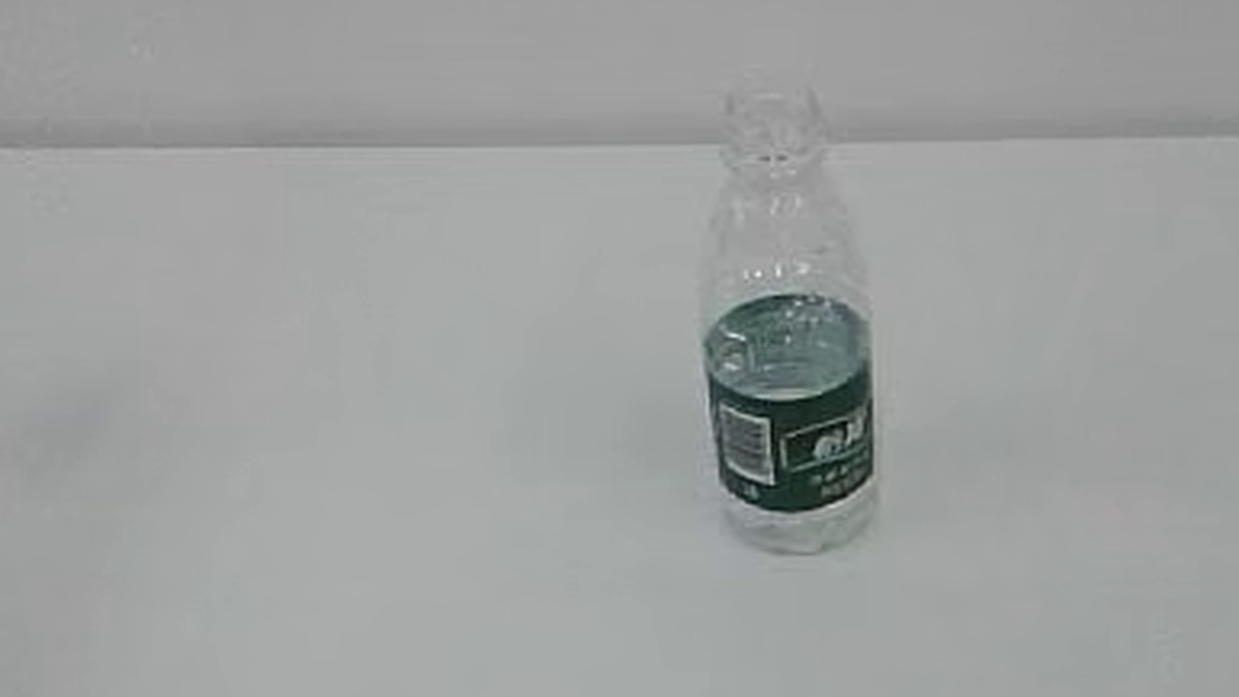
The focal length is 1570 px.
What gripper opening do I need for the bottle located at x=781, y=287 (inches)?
2.2in
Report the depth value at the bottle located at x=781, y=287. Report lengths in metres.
0.522m
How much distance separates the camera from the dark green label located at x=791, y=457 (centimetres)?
55.7cm
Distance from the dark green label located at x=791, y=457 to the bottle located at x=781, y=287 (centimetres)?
6.5cm
